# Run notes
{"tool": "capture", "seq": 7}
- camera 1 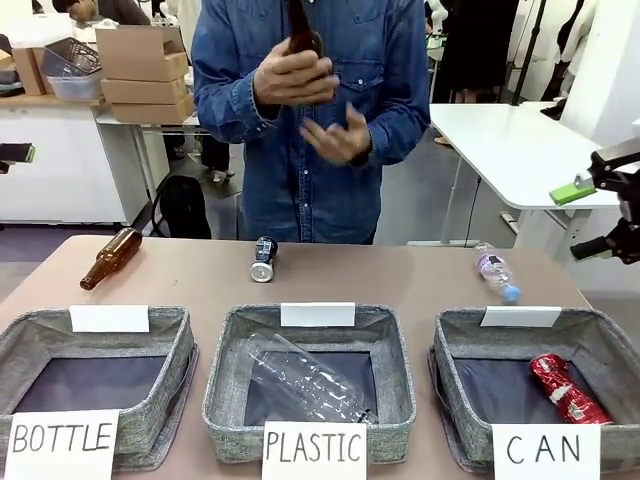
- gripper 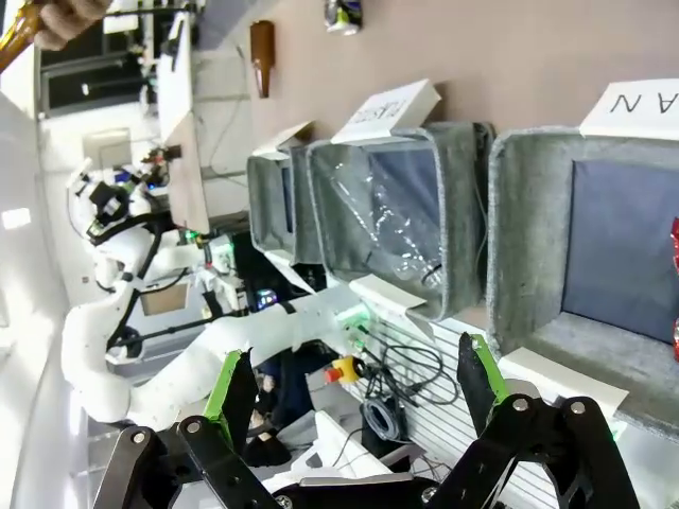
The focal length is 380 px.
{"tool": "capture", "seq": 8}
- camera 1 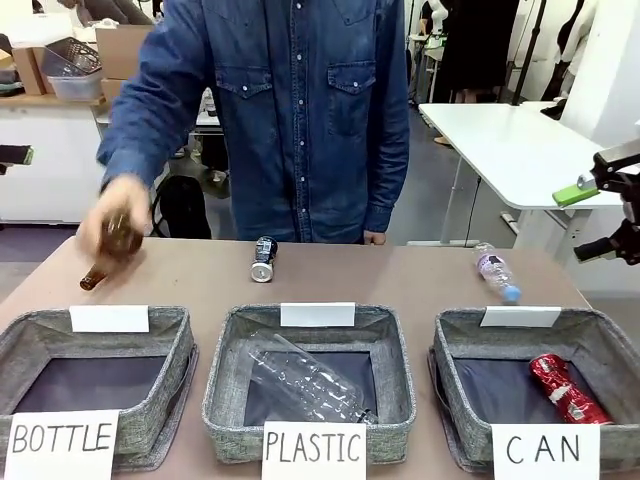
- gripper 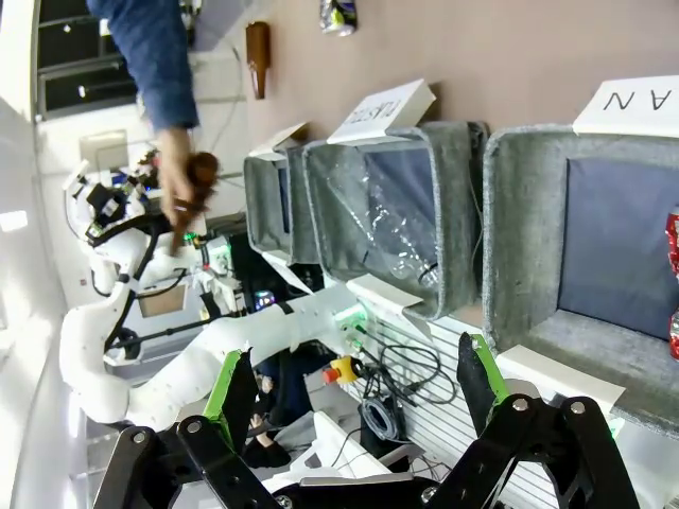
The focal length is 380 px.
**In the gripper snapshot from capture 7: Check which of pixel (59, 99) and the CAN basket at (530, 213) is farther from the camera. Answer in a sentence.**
Of pixel (59, 99) and the CAN basket at (530, 213), the more remote from the camera is pixel (59, 99).

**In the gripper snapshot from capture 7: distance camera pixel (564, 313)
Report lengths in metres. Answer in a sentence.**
Pixel (564, 313) sits 0.37 meters from the camera.

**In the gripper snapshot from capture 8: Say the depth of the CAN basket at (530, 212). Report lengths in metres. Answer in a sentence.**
The range from the camera to the CAN basket at (530, 212) is 0.36 meters.

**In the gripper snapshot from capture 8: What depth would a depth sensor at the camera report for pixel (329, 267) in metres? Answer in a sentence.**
As far as I can tell, pixel (329, 267) is 0.64 meters from the camera.

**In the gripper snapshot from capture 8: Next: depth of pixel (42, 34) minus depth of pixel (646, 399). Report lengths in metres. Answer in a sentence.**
Behind pixel (646, 399), at a greater camera distance, sits pixel (42, 34), by 3.37 meters.

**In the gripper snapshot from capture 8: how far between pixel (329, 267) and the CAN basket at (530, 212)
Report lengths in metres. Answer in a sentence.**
The vector from pixel (329, 267) to the CAN basket at (530, 212) has a length of 0.36 meters.

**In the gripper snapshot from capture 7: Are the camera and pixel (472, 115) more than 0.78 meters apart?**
no

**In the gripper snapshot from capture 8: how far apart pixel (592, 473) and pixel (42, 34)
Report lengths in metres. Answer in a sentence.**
The direct distance between pixel (592, 473) and pixel (42, 34) works out to 6.47 meters.

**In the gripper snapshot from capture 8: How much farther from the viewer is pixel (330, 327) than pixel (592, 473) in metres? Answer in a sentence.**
Taking pixel (592, 473) as the reference, pixel (330, 327) is farther away by 0.88 meters.

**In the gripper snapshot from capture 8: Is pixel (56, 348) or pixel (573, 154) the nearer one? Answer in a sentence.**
Looking at pixel (56, 348) and pixel (573, 154), what sits nearer the lens is pixel (573, 154).

